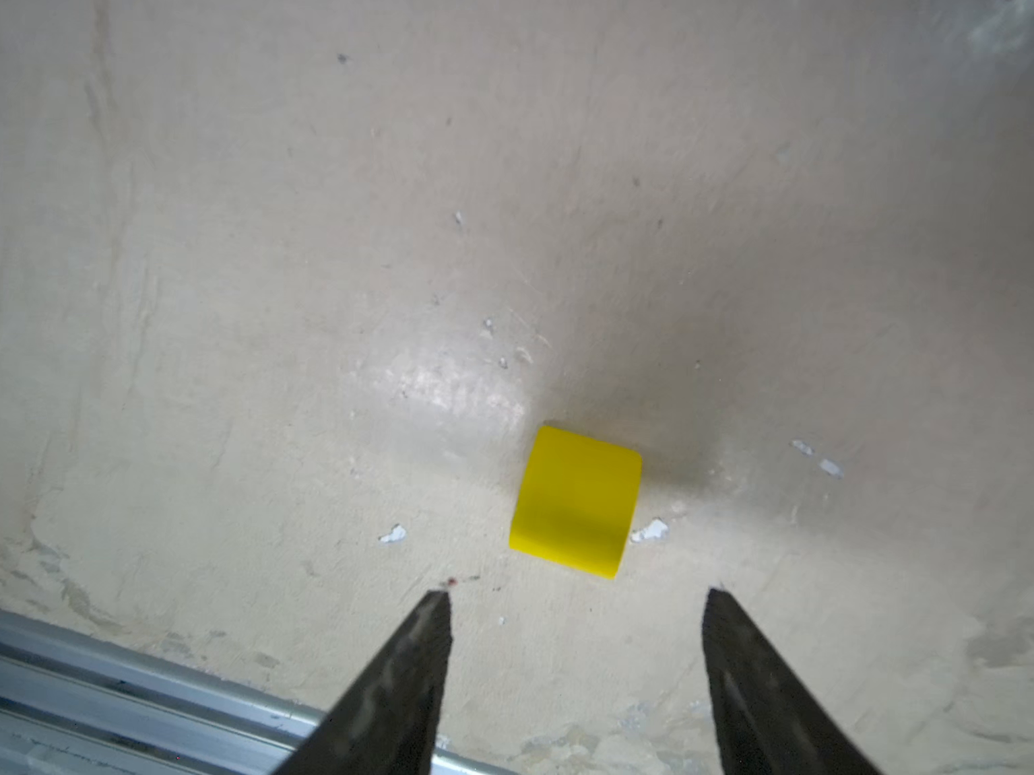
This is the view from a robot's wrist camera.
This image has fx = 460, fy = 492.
Hey, how wide's the yellow cube?
[1] 0.029 m [2] 0.008 m [3] 0.015 m
[1]
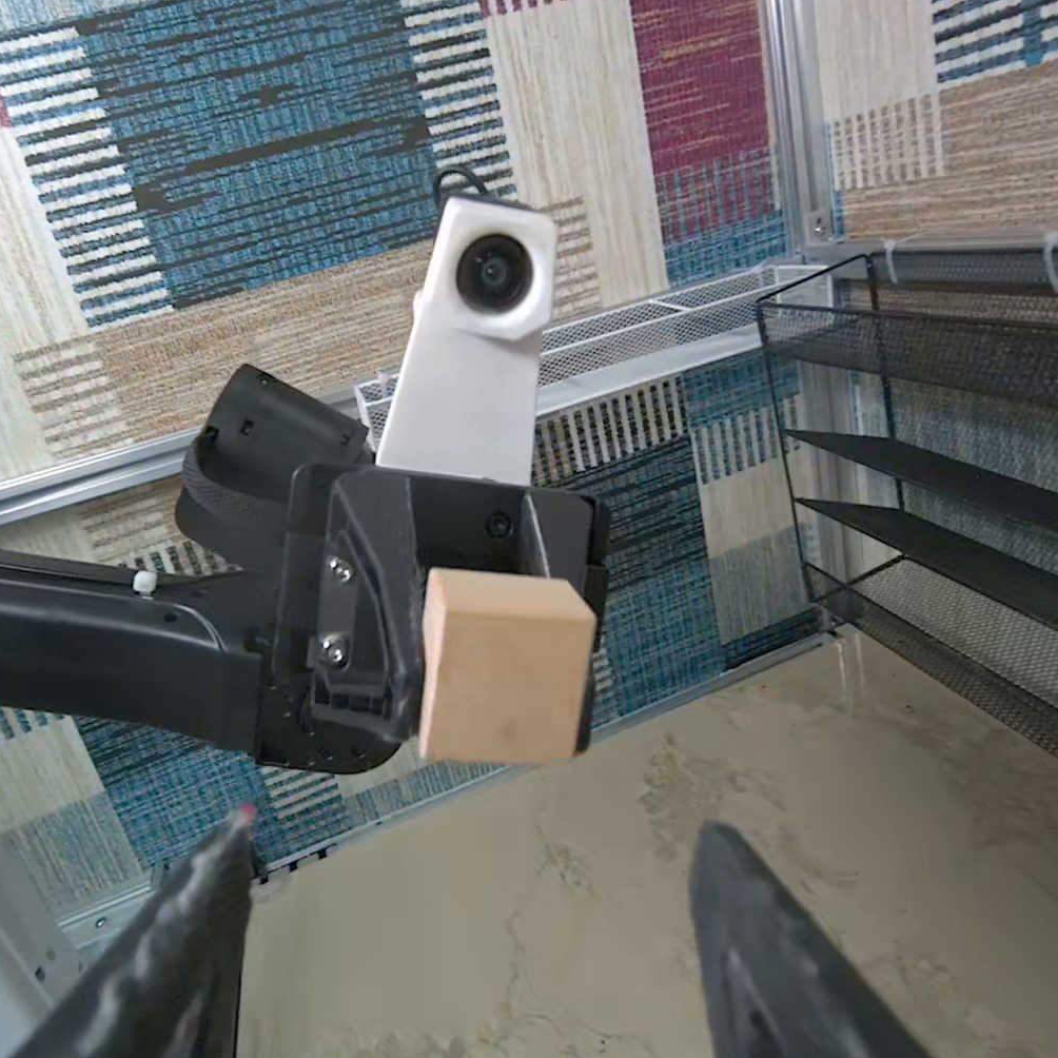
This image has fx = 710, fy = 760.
Hey, how wide's the plain tan wooden cube (metres)?
0.030 m
